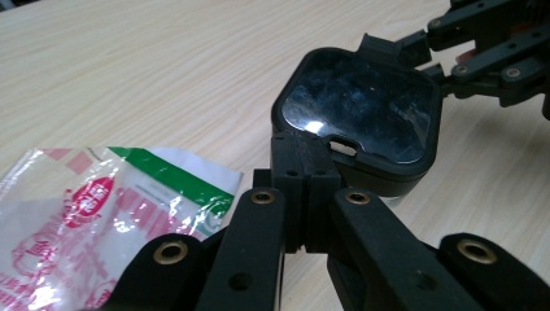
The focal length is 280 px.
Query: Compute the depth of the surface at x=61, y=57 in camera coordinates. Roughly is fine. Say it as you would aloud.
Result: Twenty-nine centimetres.
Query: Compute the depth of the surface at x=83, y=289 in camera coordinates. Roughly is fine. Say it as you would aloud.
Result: Thirteen centimetres.
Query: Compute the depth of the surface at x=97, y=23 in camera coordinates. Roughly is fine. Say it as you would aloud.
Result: Thirty-three centimetres.
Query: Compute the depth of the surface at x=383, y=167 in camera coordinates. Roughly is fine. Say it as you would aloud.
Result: Twelve centimetres.
